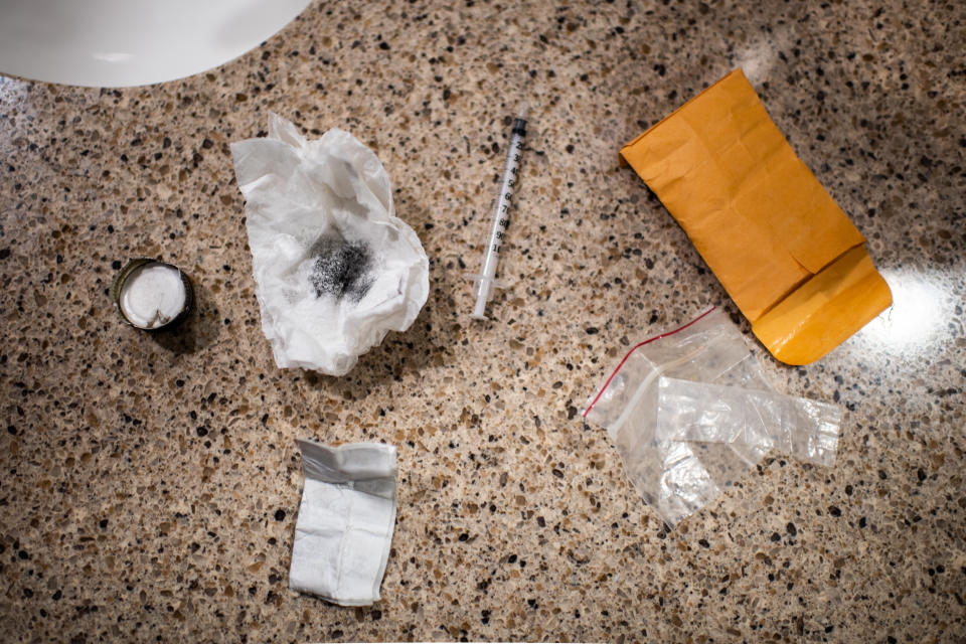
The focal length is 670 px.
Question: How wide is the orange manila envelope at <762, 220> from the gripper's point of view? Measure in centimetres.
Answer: About 6.7 cm.

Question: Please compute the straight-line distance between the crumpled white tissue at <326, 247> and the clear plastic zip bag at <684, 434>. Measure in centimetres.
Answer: About 19.0 cm.

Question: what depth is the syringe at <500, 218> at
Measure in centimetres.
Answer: About 32.2 cm.

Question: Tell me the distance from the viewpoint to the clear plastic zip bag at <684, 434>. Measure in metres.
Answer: About 0.317 m.

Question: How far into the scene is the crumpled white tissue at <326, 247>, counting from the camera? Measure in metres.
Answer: About 0.309 m.

